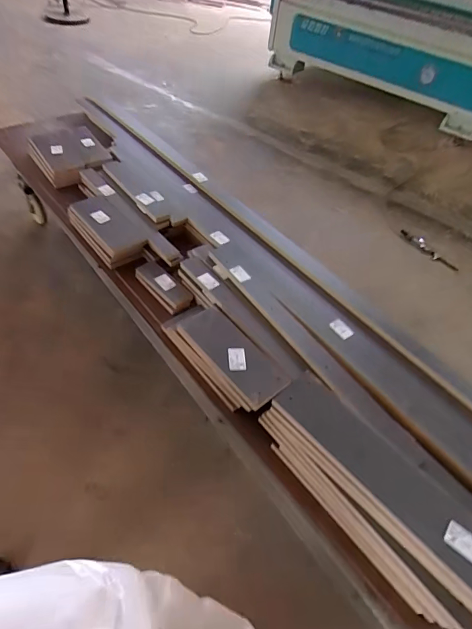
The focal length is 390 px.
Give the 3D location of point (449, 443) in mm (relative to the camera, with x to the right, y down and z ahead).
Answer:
(485, 294, 882)

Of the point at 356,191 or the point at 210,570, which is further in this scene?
the point at 356,191

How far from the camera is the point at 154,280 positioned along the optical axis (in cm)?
119.7

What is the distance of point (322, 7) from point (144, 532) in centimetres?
273.6

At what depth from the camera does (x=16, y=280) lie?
1676 millimetres

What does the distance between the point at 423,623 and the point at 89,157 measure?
1.938 metres

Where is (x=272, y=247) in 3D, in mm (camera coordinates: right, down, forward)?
(121, -222, 1285)

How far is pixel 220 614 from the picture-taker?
0.770 meters

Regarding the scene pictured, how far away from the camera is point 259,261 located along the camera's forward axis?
1226mm

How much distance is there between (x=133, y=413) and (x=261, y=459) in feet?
1.678

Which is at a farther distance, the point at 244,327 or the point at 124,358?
the point at 124,358

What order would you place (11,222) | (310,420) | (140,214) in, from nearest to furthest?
1. (310,420)
2. (140,214)
3. (11,222)

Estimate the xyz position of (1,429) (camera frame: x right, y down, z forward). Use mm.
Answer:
(-751, 368, 1240)

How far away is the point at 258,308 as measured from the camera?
42.77 inches

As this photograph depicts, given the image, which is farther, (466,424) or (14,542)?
(14,542)

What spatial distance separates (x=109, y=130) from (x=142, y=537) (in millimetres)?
1821

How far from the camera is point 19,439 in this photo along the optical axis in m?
1.211

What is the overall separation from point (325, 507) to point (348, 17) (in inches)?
92.71

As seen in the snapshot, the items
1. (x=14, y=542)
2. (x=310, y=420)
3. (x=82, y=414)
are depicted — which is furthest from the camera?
(x=82, y=414)

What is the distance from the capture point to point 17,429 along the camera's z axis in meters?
1.238

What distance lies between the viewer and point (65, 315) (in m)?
1.531

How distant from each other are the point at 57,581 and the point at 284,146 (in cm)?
247.4

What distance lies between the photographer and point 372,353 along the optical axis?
100.3 centimetres
